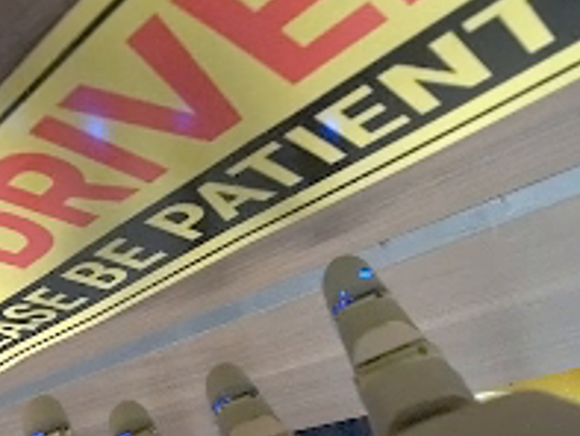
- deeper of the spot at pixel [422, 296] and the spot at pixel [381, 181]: The spot at pixel [422, 296]
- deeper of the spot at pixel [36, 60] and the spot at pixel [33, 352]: The spot at pixel [33, 352]
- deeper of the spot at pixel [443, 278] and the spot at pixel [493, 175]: The spot at pixel [443, 278]
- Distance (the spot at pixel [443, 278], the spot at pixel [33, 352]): 0.145 m
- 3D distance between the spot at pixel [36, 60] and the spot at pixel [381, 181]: 0.095 m
